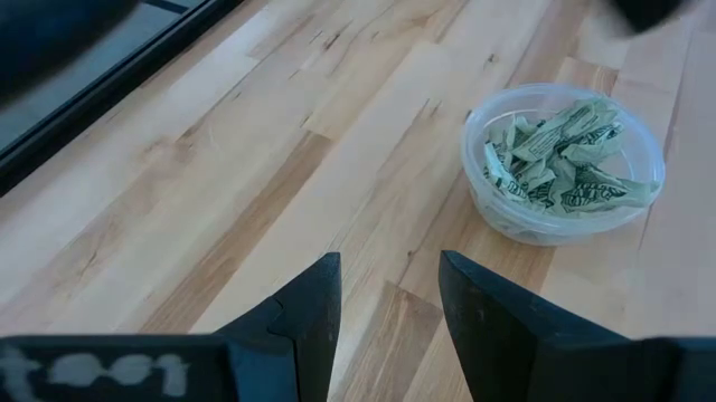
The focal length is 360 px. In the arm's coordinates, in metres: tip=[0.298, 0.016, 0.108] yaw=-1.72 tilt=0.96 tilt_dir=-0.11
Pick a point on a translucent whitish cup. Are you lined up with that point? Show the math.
Translucent whitish cup: at (535, 101)
Where the gripper would land, going straight down: (390, 356)
Offset right in the image ≈ 0.099 m
Offset up in the image ≈ 0.142 m
Image right, in the arm's axes = (cos(yaw), sin(yaw)) = (cos(-1.72), sin(-1.72)) = (-0.149, -0.989)
Image up, in the arm's axes = (-sin(yaw), cos(yaw)) = (0.989, -0.149)
Move = offset right × image right + offset up × image up = 0.099 × (-0.149, -0.989) + 0.142 × (0.989, -0.149) = (0.126, -0.119) m
New position = tip + move = (0.298, 0.016) + (0.126, -0.119) = (0.424, -0.103) m
Distance to move = √(0.126² + (-0.119)²) = 0.173 m
Lined up (within 0.02 m)? 0.173 ≥ 0.02, so no
